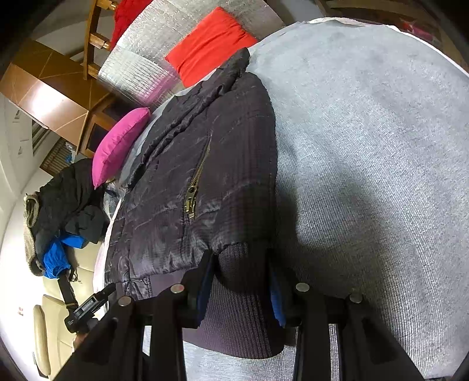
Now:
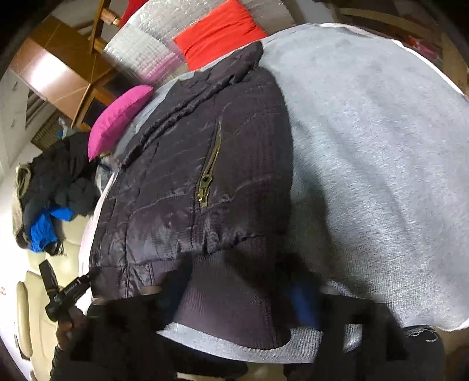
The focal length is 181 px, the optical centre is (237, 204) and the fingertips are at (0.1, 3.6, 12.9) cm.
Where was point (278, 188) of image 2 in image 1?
[259, 193]
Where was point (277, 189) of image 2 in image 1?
[258, 194]
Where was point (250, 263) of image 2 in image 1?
[234, 271]
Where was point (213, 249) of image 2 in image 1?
[201, 259]
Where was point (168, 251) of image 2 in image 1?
[163, 263]
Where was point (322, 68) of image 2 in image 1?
[314, 68]
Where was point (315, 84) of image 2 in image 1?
[307, 87]
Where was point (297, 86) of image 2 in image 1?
[288, 91]
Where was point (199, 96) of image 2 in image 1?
[192, 111]
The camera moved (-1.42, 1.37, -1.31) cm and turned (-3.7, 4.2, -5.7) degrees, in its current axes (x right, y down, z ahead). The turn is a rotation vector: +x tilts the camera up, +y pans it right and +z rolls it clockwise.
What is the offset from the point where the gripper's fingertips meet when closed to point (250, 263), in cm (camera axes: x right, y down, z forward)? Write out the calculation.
In image 1: (234, 271)
Lens distortion: too large to triangulate
Depth ≈ 9.7 cm
Right of the camera = (x - centre x) * depth / focal length = (250 - 237) * 9.7 / 181 = 0.7 cm
Down from the camera = (y - centre y) * depth / focal length = (263 - 204) * 9.7 / 181 = 3.2 cm
Offset = (right, down, depth) - fingertips = (0.7, 3.2, 9.7) - (0.1, 3.6, 12.9) = (0.6, -0.4, -3.2) cm
Would the fingertips close on that exact spot? maybe
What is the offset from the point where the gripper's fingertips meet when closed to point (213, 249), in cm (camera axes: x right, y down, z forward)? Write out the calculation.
In image 1: (201, 259)
Lens distortion: too large to triangulate
Depth ≈ 11.3 cm
Right of the camera = (x - centre x) * depth / focal length = (213 - 237) * 11.3 / 181 = -1.5 cm
Down from the camera = (y - centre y) * depth / focal length = (249 - 204) * 11.3 / 181 = 2.8 cm
Offset = (right, down, depth) - fingertips = (-1.5, 2.8, 11.3) - (0.1, 3.6, 12.9) = (-1.6, -0.8, -1.6) cm
Would the fingertips close on that exact spot? maybe
